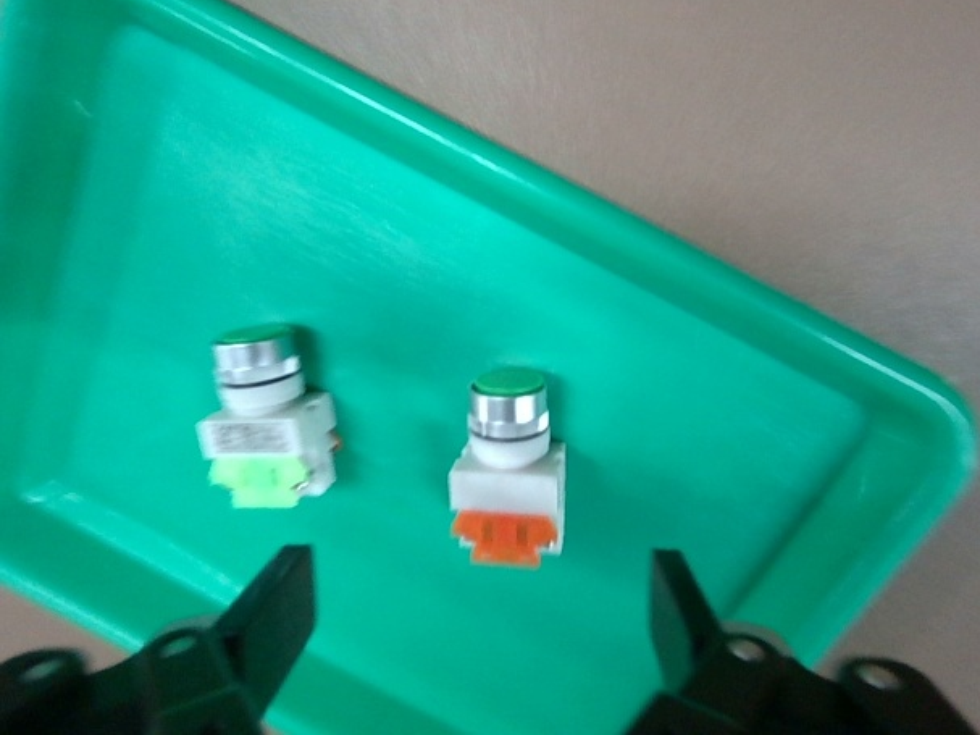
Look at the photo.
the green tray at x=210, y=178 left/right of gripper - left
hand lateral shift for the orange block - right 0.2 inches
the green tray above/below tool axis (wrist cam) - up 4.7 inches
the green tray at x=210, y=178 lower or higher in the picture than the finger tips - higher
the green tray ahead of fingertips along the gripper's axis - 2.7 inches
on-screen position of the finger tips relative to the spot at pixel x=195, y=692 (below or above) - above
